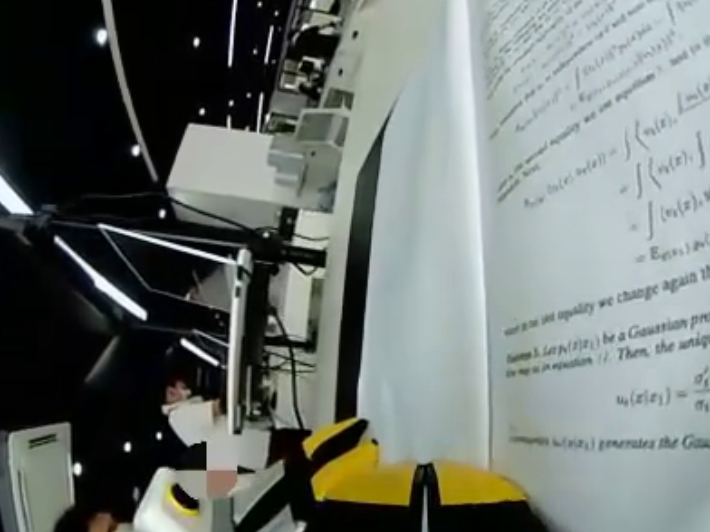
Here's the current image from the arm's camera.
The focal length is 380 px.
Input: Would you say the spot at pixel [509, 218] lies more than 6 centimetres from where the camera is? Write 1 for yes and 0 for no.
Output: 1
